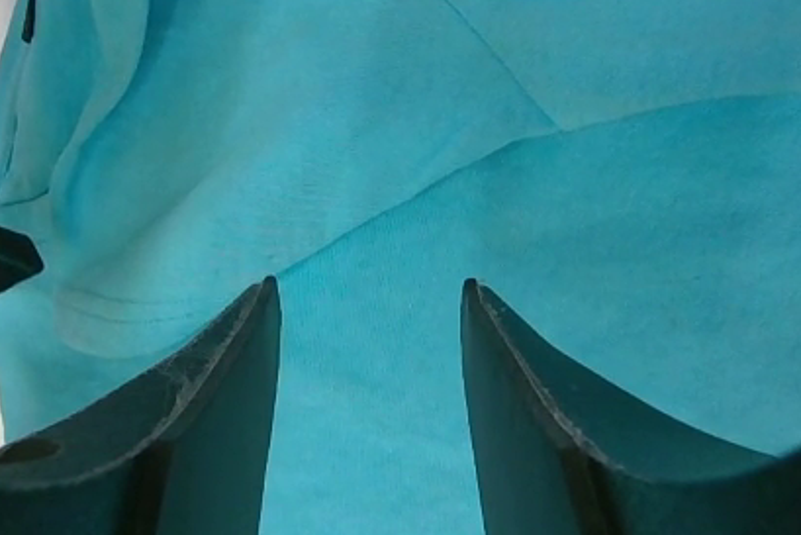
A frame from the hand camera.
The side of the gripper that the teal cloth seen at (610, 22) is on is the right.
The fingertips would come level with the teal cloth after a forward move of 60 mm.
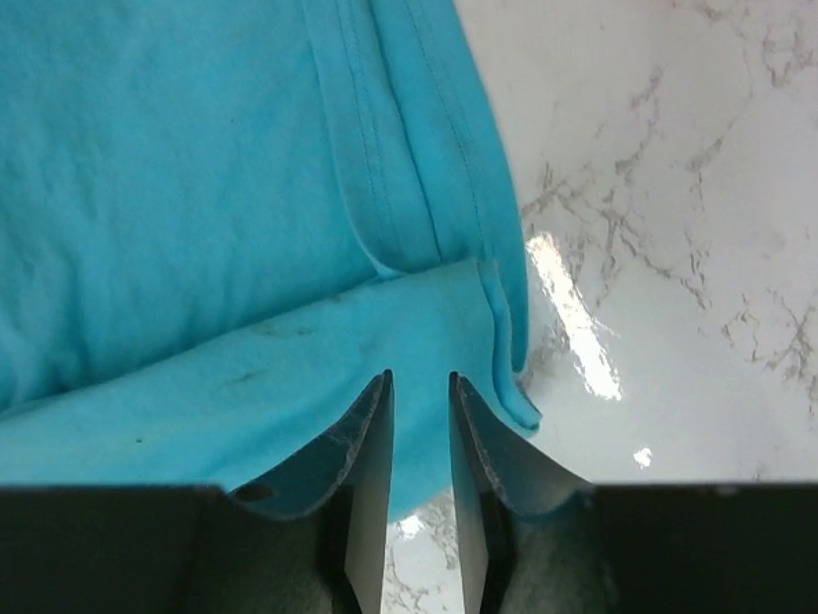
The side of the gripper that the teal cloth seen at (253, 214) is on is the left.
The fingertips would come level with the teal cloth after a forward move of 93 mm.
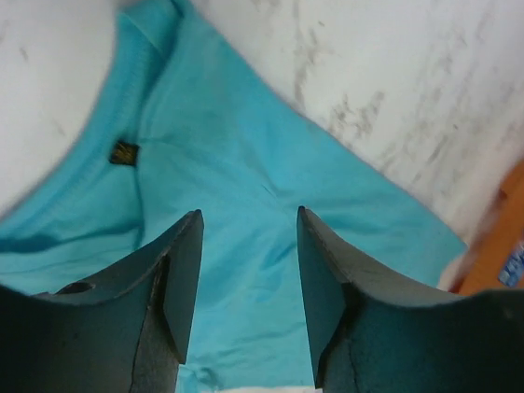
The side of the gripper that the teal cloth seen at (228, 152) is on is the left.
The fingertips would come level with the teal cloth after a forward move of 111 mm.
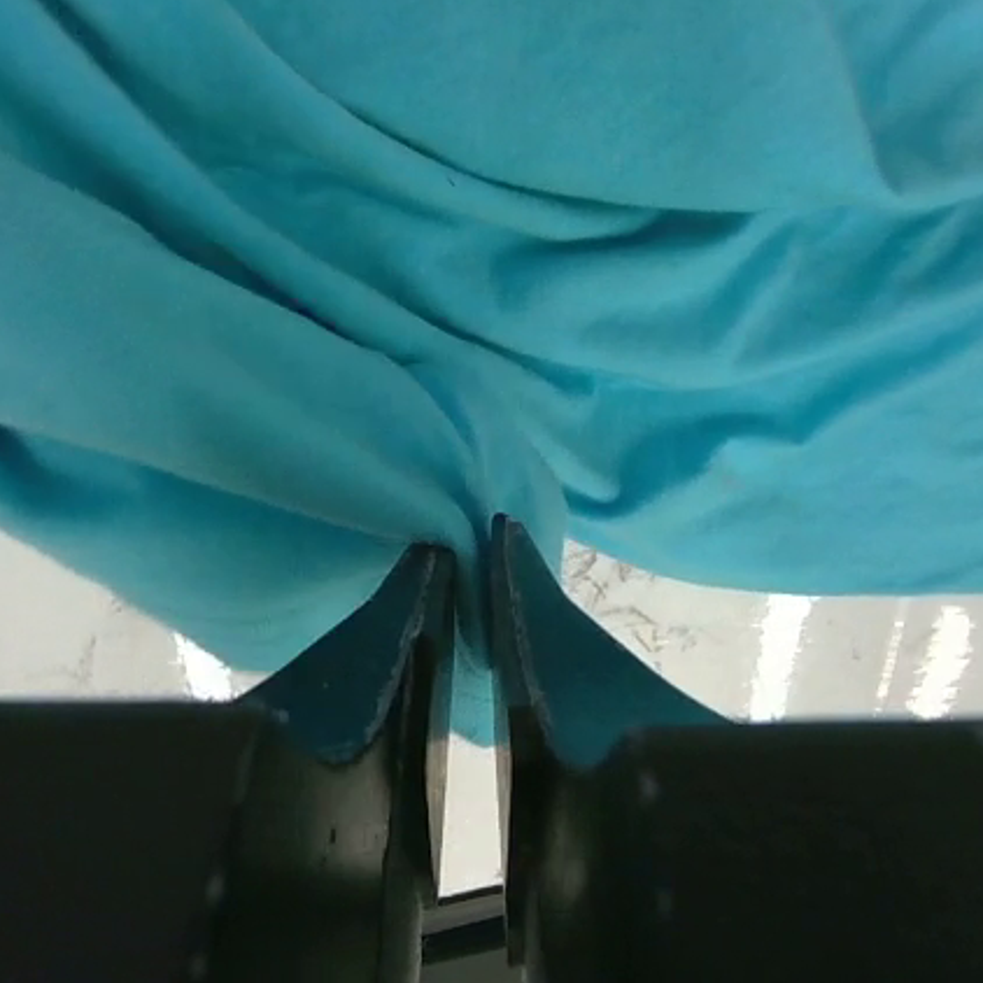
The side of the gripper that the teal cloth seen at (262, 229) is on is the left.
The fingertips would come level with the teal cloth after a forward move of 44 mm.
